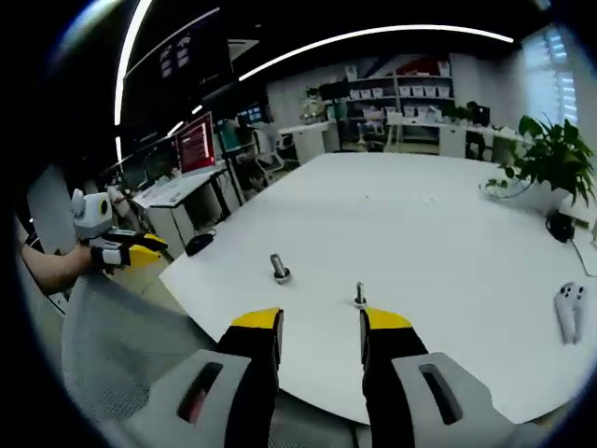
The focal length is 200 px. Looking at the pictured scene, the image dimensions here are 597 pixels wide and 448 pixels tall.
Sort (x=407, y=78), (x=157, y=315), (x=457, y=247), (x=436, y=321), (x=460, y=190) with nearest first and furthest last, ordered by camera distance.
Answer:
(x=436, y=321), (x=157, y=315), (x=457, y=247), (x=460, y=190), (x=407, y=78)

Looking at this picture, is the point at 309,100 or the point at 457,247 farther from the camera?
the point at 309,100

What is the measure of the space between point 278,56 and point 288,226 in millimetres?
5030

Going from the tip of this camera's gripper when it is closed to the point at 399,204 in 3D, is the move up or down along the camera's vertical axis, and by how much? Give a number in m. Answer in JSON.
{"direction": "up", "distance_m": 0.111}

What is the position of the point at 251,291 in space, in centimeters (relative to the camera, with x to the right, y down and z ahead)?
(-13.2, 14.5, 38.7)

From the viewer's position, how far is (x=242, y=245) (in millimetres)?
547

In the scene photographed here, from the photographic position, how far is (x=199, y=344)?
0.288 m

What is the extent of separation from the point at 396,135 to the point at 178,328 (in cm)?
470.1

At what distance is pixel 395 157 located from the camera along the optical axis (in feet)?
3.173

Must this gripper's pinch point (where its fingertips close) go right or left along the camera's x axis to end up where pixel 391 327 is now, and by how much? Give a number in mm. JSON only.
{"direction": "right", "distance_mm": 26}

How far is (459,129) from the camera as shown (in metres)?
1.889

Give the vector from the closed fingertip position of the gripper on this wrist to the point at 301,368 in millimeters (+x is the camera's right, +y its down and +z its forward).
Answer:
(-29, 159, 107)

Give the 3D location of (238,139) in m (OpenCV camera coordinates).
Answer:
(-0.888, -0.989, 2.073)

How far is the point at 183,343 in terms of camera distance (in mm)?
266

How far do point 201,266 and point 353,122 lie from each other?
4.823 m

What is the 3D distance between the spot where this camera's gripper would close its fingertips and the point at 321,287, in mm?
249

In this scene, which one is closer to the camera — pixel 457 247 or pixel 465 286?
pixel 465 286

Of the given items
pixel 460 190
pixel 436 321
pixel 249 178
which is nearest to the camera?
pixel 436 321

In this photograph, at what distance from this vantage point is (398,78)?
140.54 inches

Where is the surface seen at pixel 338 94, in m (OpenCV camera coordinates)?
(0.484, -2.523, 3.279)

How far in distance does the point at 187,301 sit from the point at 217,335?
15.3 cm

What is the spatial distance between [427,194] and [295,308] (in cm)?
54.1

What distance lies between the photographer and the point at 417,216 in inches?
19.44

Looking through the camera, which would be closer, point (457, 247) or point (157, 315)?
point (157, 315)

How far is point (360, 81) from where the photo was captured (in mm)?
4132

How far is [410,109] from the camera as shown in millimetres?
3848

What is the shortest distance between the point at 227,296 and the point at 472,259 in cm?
54.1
